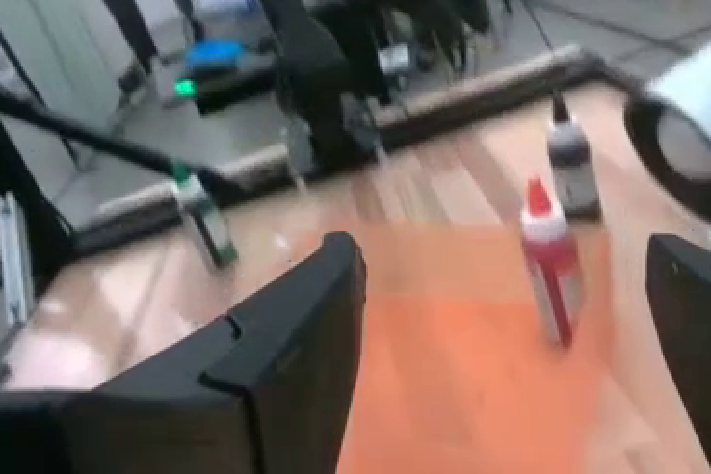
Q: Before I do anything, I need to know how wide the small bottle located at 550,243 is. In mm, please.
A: 31 millimetres
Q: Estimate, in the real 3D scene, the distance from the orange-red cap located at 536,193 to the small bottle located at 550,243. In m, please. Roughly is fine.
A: 0.03 metres
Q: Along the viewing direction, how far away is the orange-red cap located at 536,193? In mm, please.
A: 387 millimetres
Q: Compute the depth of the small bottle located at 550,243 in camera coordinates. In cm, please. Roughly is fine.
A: 39 centimetres
